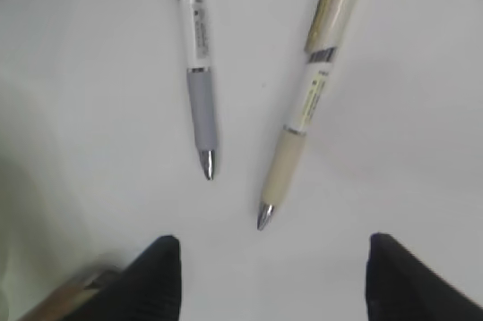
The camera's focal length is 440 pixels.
**What distance is the beige pen at (305, 103) from the robot's fingertips? Use centimeters. No need to be exact. Don't use digits.**
Ten centimetres

**Measure the sideways offset of the grey pen at (197, 85) from the jaws. Use centimeters. No need to be exact. Don't use digits.**
Four centimetres to the left

**The grey pen at (197, 85) — how far ahead of the fingertips along the approach axis? Use centimeters. No need to be exact. Don't use digits.**
Eleven centimetres

